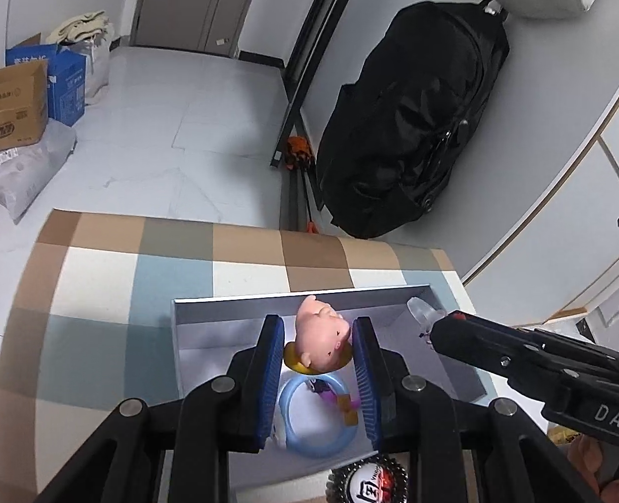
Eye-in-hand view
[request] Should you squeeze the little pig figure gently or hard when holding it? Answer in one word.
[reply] Gently
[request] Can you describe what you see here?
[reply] My gripper is over an open grey box on a checked cloth, with a small pink pig figure between its jaws, a light blue ring in the box, and a black backpack leaning against the wall behind.
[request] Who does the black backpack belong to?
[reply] I can't tell who owns the backpack from a photo.
[request] For the point near (118, 270) and the black bag near (407, 110), whose distance to the camera is larger?
[reply] Looks like the black bag.
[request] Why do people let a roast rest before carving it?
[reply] To keep the juices in.
[request] checking depth order, the open grey box near (222, 311) or the surface at (125, 127) nearer the camera?
[reply] That would be the open grey box near (222, 311).
